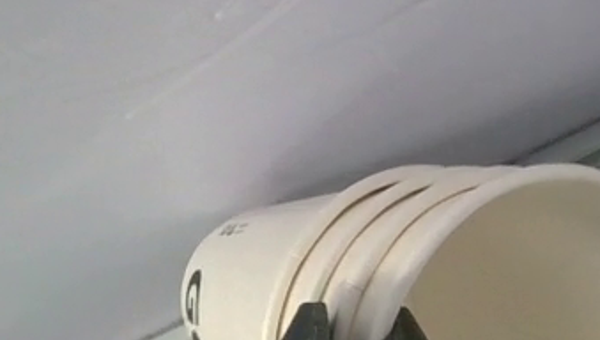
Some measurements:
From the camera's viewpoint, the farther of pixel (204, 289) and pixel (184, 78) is pixel (204, 289).
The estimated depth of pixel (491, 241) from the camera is 183 mm.
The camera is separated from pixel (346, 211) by 177 mm.
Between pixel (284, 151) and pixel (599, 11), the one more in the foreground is pixel (599, 11).
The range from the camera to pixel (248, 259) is 216 mm.
